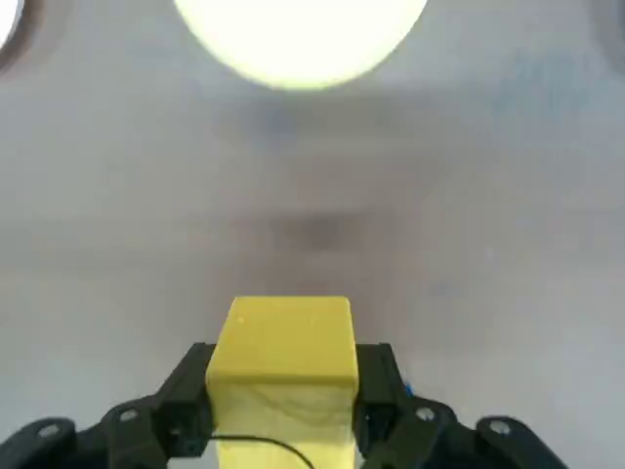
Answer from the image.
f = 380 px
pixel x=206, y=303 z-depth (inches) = 15
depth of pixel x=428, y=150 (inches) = 12
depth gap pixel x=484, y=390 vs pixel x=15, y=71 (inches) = 6
